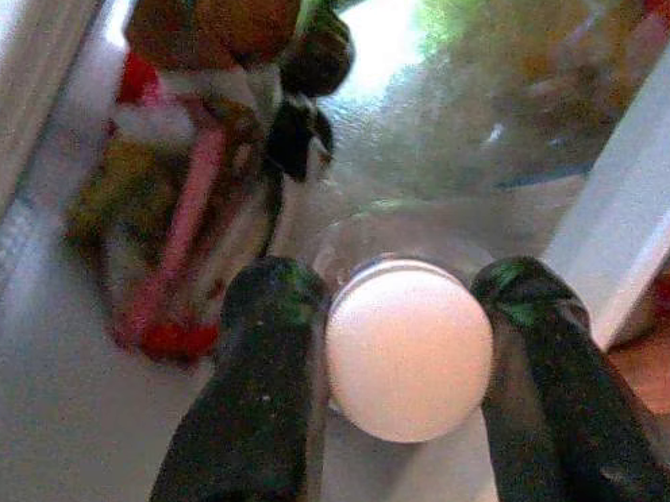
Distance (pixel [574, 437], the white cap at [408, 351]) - 3 centimeters.
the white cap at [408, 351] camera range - 8 centimeters.
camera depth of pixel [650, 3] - 25 centimeters.
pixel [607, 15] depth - 26 centimeters.
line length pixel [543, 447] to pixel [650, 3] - 27 centimeters.
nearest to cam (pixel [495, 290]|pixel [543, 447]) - Pixel [543, 447].
